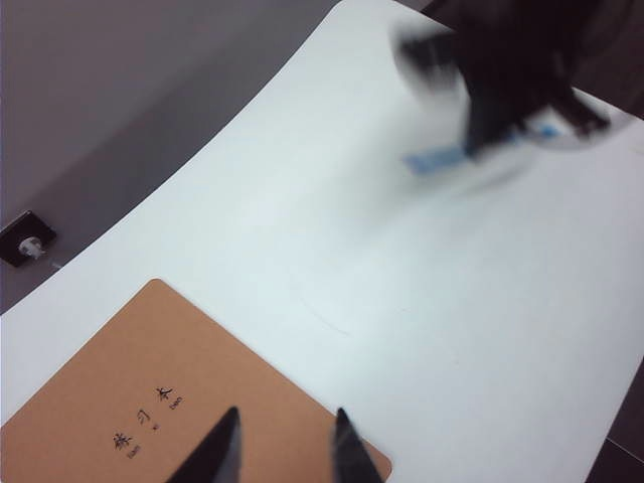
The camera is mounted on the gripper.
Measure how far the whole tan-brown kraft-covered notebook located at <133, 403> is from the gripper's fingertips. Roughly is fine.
It measures 12 inches.

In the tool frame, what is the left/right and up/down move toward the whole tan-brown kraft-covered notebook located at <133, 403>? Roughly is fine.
Shift 6 inches to the left and 8 inches down.

